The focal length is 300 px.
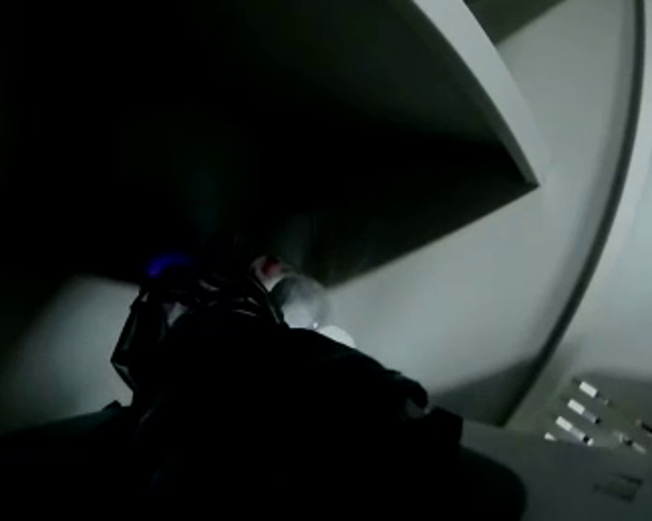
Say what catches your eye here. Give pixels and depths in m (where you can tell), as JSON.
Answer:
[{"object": "shelf", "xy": [409, 35], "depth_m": 0.107}, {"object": "lumpy black folded umbrella", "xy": [278, 441]}]

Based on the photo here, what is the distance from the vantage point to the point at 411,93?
0.154 m

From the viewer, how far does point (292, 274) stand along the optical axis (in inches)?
11.03

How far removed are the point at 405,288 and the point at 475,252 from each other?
0.182ft

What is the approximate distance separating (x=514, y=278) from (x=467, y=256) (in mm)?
33

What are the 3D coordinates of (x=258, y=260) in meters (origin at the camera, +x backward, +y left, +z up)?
(-0.290, 0.065, 0.000)

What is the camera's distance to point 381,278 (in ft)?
0.797

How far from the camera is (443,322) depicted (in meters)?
0.199

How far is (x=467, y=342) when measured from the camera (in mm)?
185

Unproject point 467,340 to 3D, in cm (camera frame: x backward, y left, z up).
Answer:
(-18.5, -8.9, -4.9)

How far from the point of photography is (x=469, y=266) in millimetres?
195

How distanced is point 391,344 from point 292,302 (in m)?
0.097

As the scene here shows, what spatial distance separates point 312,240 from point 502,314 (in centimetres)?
19.0

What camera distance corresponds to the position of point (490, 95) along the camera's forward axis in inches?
4.58

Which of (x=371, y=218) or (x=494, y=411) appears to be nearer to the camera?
(x=494, y=411)

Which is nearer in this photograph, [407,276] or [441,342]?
[441,342]

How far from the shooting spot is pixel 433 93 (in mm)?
144

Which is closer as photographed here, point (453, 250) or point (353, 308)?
point (453, 250)
